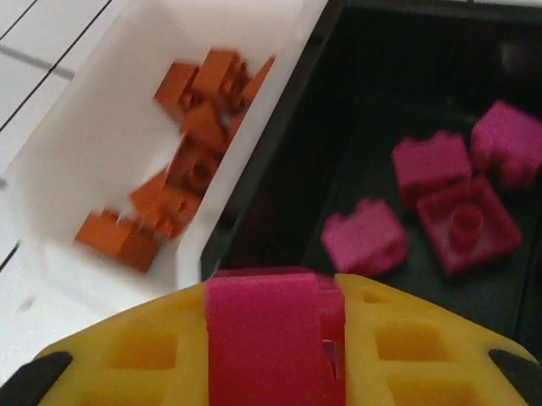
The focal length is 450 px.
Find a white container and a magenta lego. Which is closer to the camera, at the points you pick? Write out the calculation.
White container: at (97, 147), depth: about 26.1 cm
Magenta lego: at (259, 323), depth: about 6.2 cm
Compare the depths: 6.2 < 26.1
Closer to the camera: magenta lego
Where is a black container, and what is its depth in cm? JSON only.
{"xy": [355, 68], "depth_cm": 22.8}
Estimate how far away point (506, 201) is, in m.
0.21
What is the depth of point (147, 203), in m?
0.24
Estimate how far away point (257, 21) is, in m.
0.24
